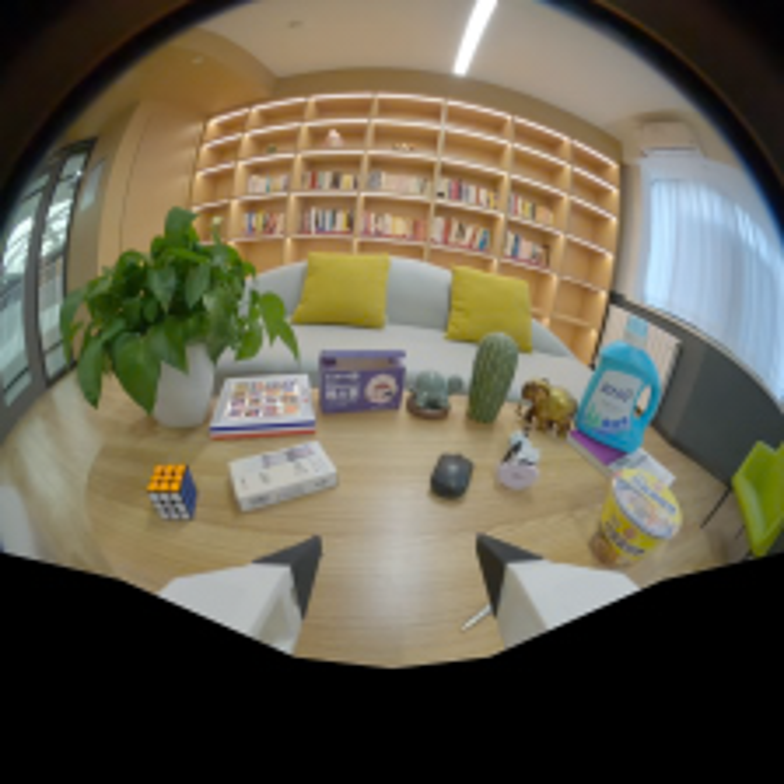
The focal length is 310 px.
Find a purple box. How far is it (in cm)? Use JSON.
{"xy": [362, 379], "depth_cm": 56.7}
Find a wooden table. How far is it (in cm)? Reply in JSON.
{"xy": [376, 526], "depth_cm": 35.6}
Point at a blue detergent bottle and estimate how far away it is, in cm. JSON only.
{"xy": [617, 397], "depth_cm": 48.8}
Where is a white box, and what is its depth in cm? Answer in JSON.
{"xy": [281, 474], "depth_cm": 38.0}
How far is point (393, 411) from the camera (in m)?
0.61
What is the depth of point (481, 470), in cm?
47.3
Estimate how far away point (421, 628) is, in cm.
23.7
